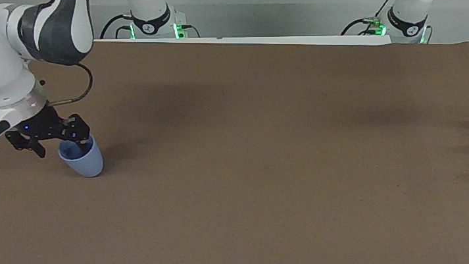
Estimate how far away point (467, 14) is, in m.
1.988
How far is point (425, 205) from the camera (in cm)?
94.2
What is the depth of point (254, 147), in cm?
102.6
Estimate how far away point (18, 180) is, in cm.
96.2
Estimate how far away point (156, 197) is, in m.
0.943
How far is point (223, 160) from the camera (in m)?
1.002
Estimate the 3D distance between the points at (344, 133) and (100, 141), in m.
0.624
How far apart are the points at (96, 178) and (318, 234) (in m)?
0.539
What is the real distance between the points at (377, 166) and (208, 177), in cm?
41.5
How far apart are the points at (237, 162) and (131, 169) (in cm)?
25.7
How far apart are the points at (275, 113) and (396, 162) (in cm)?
33.8
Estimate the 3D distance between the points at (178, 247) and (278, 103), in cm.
45.5
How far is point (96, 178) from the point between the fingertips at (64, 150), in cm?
10.9
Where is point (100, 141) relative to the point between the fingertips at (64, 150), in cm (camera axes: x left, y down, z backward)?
-2.2, -1.2, -13.4
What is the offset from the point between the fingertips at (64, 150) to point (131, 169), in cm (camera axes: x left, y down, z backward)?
-11.6, 5.3, -9.5
